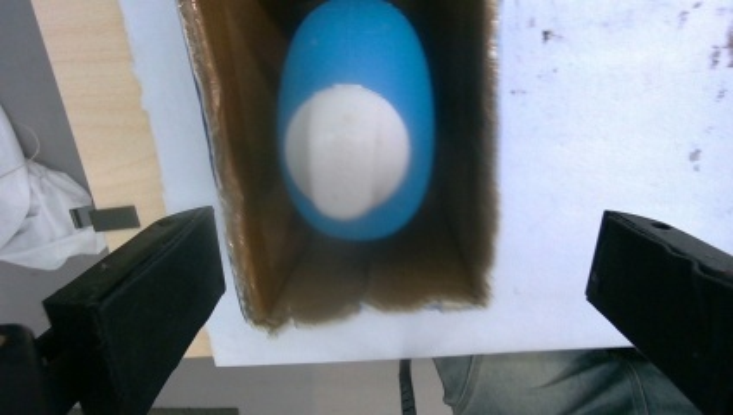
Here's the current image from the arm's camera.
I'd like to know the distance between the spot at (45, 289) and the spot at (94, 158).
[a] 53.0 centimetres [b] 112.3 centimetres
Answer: [b] 112.3 centimetres
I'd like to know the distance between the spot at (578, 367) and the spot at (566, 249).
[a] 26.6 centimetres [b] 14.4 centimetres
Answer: [a] 26.6 centimetres
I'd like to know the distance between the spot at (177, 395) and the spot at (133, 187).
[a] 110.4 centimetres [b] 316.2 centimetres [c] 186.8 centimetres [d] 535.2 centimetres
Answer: [a] 110.4 centimetres
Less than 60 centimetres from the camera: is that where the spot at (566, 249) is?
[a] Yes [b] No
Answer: [a] Yes
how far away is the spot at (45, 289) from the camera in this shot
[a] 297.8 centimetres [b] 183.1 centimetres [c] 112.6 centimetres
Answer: [c] 112.6 centimetres
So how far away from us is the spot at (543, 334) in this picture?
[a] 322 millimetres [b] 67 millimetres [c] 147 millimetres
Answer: [a] 322 millimetres
